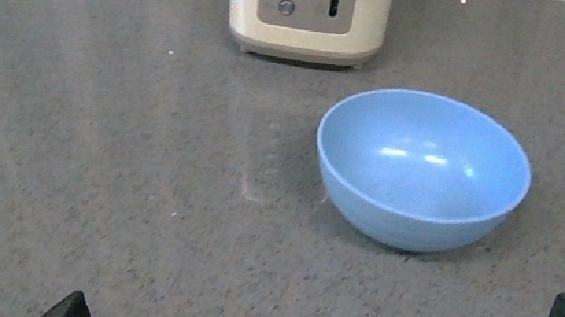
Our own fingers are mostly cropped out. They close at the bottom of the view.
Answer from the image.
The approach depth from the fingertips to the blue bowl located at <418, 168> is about 11.1 inches.
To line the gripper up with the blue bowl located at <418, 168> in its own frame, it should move 4.2 inches right and 4.5 inches down.
